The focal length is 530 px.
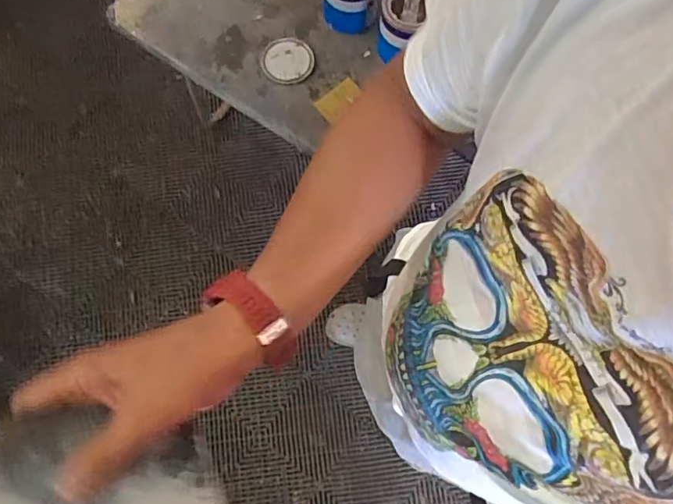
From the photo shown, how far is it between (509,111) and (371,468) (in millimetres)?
1304

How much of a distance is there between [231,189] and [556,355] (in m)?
1.414

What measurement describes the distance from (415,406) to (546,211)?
242mm

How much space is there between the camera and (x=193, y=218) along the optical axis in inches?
61.69

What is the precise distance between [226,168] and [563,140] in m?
1.459

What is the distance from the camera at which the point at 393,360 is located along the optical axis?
1.594 feet

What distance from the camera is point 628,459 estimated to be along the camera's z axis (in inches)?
10.41

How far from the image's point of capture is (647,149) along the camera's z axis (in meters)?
0.219

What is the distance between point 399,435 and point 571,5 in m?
0.555

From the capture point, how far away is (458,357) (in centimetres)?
38.1

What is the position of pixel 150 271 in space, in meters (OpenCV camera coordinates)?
(-0.533, 0.057, 1.521)

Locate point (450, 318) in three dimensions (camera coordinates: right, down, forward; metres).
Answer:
(0.084, 0.049, 0.393)

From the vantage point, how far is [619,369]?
261mm

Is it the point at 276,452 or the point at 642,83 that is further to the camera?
the point at 276,452

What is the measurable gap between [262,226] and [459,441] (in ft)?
4.124

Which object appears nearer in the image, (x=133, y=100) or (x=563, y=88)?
(x=563, y=88)

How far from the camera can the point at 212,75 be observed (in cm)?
103.3

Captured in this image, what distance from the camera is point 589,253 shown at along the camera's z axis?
0.824 ft

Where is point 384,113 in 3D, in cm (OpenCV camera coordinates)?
(3.6, -10.4, 39.9)

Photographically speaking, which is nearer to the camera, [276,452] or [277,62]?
[277,62]

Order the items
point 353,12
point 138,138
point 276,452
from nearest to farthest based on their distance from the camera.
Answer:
1. point 353,12
2. point 276,452
3. point 138,138

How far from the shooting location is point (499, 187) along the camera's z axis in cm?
30.6

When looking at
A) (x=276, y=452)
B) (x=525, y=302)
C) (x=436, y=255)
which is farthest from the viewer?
(x=276, y=452)
